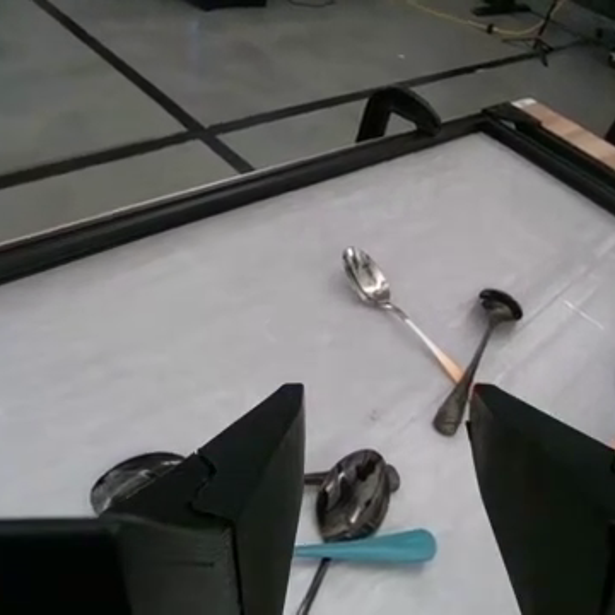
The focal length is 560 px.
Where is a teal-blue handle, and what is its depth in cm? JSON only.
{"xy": [409, 547], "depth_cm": 29.7}
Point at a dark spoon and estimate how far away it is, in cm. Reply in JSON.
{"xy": [499, 306], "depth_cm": 46.0}
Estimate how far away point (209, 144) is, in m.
2.145
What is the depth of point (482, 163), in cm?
65.0
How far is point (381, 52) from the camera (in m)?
3.218
